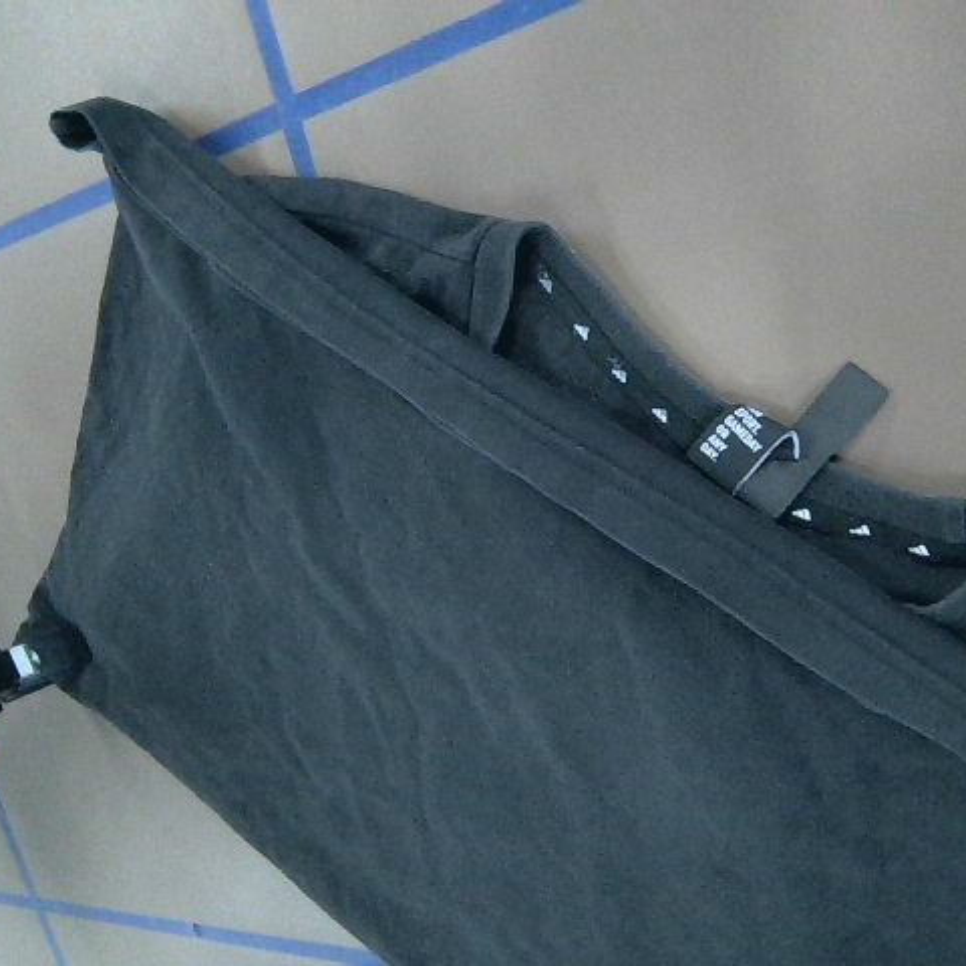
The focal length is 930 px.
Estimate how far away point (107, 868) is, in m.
0.55
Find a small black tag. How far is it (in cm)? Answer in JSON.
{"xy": [741, 437], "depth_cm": 30.6}
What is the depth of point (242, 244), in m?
0.36
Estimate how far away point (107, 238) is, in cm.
41.2
